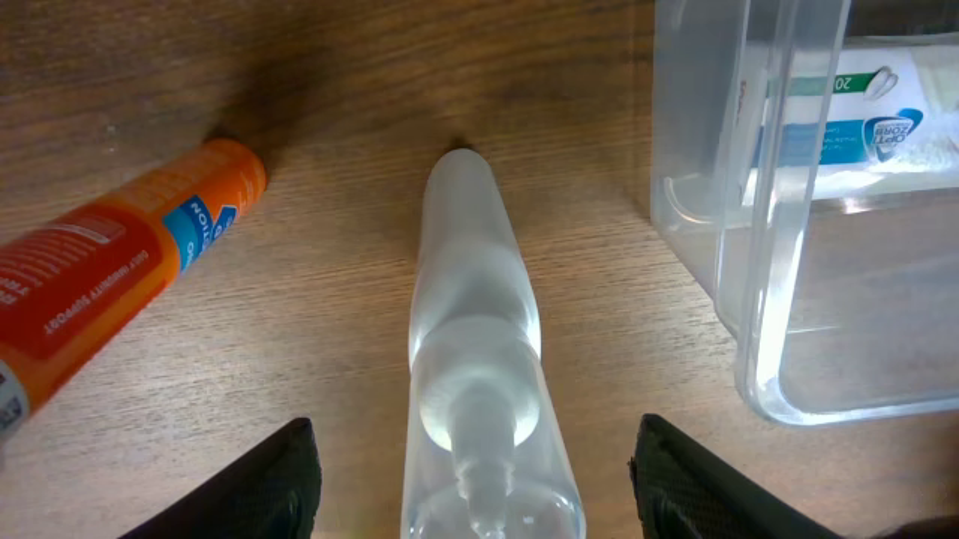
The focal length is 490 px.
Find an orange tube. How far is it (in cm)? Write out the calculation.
Location: (87, 268)
Edge pixels: (55, 220), (138, 308)
Size in pixels = sqrt((138 - 55)**2 + (308 - 220)**2) = 121 px
Real size ~ 2.5 cm
Distance from the camera = focal length * real size / size in pixels = 490 * 2.5 / 121 = 10.1 cm
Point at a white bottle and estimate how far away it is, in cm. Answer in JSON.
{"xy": [487, 481], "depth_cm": 8.0}
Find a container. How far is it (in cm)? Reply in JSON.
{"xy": [806, 89], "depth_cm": 9.1}
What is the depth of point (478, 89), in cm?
18.1
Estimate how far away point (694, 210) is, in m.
0.207
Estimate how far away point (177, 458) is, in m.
0.257
